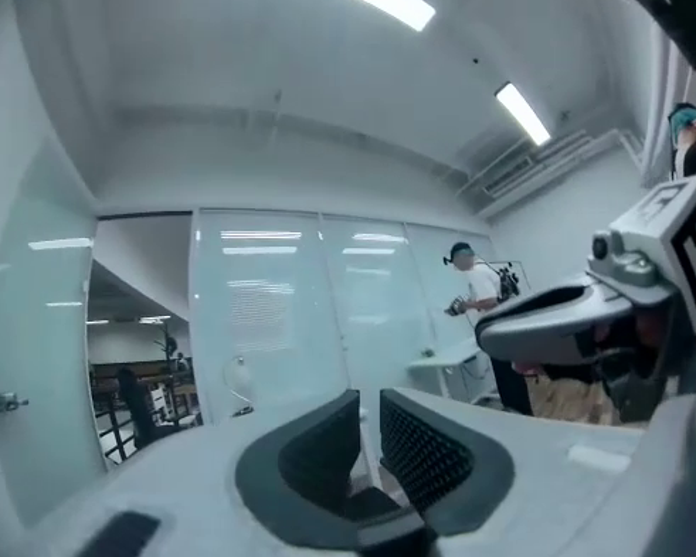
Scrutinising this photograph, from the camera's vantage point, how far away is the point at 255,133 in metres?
1.986

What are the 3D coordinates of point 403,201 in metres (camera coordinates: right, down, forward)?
(0.674, -0.959, 2.526)

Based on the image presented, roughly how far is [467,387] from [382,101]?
126.64 inches

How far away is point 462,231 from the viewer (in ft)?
9.533

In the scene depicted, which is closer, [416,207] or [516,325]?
[516,325]

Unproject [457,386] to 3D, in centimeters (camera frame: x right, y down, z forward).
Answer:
(112.6, 112.8, 190.3)

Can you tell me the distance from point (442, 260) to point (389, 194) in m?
1.044

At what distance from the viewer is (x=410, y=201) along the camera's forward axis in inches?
101.87

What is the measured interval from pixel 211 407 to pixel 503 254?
428.3 cm

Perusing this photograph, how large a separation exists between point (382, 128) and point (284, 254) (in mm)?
1869

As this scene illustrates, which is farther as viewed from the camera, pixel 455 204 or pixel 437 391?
pixel 455 204

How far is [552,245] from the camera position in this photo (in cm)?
241.7

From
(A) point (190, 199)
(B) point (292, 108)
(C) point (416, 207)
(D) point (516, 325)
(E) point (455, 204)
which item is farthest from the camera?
(E) point (455, 204)

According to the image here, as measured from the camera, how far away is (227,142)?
183.1 centimetres

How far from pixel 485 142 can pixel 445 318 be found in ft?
8.317

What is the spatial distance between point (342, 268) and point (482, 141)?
2.692 metres

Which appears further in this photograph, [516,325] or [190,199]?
[190,199]

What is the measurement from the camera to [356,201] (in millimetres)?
2223

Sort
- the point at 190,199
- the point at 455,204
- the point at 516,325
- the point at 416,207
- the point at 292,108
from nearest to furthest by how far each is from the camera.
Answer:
the point at 516,325 → the point at 190,199 → the point at 292,108 → the point at 416,207 → the point at 455,204

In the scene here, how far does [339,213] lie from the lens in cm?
207.9

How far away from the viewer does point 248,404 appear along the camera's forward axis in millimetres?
1299

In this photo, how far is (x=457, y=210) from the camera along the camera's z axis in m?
3.012

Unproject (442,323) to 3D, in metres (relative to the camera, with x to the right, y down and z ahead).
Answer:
(1.045, 0.500, 2.185)
